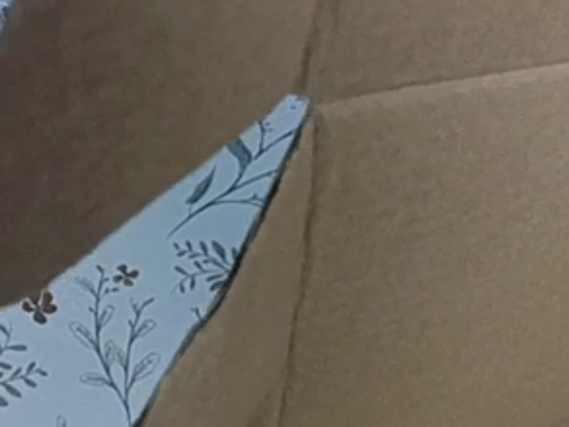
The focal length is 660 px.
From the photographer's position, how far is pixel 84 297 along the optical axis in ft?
1.032

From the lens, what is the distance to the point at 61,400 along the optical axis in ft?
0.937

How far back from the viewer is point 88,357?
299mm

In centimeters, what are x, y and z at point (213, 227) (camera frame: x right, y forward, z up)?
(-3.7, 34.8, -0.7)

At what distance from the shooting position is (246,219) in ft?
1.166

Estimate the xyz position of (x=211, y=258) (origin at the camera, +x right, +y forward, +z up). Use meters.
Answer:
(-0.037, 0.339, -0.023)

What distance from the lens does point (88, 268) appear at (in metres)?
0.323

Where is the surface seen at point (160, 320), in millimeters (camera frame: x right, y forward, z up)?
(-60, 316, -52)

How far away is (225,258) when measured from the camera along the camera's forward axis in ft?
1.117

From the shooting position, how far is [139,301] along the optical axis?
0.319m

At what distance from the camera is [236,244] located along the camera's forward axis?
1.135 ft

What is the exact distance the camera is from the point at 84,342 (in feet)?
0.991
